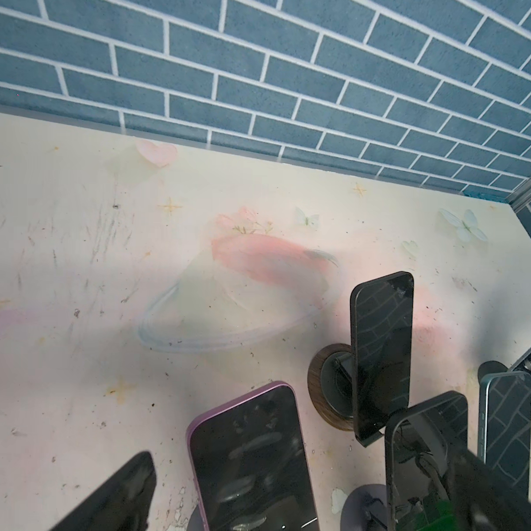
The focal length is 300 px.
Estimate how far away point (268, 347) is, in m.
0.348
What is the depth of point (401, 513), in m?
0.199
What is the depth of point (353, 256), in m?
0.465
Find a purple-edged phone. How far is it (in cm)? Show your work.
Location: (244, 439)
Opposite edges: (194, 474), (305, 454)
Size in pixels = sqrt((305 - 194)^2 + (474 - 454)^2) = 113 px
Physical size ≈ 7.1 cm
Distance from the camera = focal length * physical size / size in pixels = 300 * 7.1 / 113 = 18.8 cm
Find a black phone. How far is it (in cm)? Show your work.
Location: (383, 297)
Opposite edges: (376, 439), (382, 277)
Size in pixels = sqrt((382 - 376)^2 + (439 - 277)^2) = 162 px
Physical size ≈ 15.2 cm
Distance from the camera = focal length * physical size / size in pixels = 300 * 15.2 / 162 = 28.1 cm
